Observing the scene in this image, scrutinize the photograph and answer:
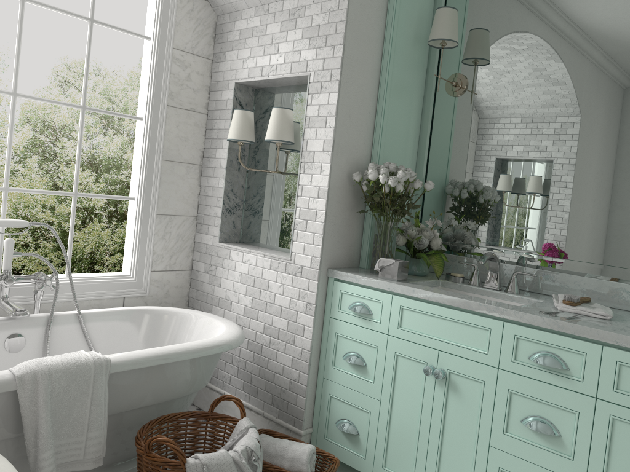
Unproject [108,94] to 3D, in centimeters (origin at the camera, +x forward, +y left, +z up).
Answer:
(856, 324, 187)

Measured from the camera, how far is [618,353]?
211 centimetres

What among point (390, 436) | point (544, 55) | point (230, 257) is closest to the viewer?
point (390, 436)

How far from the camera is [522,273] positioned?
291cm

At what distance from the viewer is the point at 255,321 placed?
11.2 ft

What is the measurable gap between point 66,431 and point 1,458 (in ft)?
1.23

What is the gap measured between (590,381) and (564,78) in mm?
1656

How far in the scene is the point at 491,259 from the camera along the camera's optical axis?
2.97 m

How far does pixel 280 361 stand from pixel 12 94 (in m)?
2.12

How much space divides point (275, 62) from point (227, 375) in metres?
2.04

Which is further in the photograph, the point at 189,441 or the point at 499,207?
the point at 499,207

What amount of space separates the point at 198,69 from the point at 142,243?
125 centimetres

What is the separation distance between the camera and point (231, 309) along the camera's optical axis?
11.8 ft

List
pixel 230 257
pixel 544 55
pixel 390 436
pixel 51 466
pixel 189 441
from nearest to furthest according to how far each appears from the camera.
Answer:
pixel 51 466 < pixel 189 441 < pixel 390 436 < pixel 544 55 < pixel 230 257

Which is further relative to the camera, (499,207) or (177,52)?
(177,52)

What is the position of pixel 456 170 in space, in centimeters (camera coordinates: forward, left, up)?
(341, -88, 27)

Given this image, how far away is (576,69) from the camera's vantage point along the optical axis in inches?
116

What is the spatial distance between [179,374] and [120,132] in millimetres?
6907

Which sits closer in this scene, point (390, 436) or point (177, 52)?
point (390, 436)

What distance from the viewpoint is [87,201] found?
8485 millimetres

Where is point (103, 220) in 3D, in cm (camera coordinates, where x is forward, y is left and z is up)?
(870, 338, -12)

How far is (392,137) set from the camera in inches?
133

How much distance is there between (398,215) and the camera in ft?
10.2
